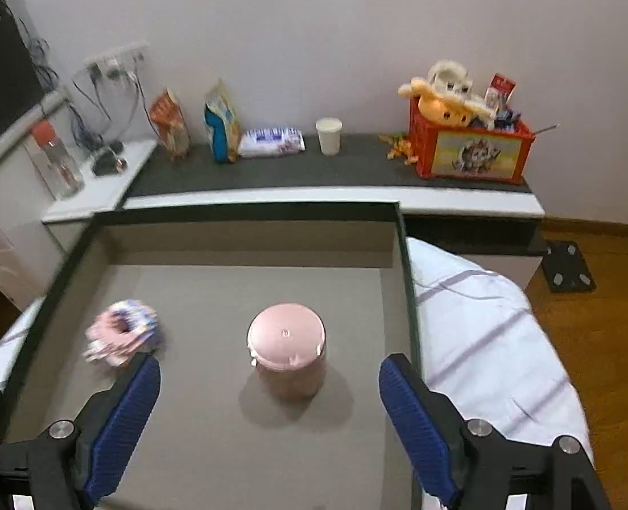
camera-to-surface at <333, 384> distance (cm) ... 23
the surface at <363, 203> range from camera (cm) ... 27
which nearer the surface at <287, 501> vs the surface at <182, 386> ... surface at <287, 501>
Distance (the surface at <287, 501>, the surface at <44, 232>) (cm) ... 112
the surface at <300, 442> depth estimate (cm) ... 20
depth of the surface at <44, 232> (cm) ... 88
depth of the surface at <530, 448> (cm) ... 7
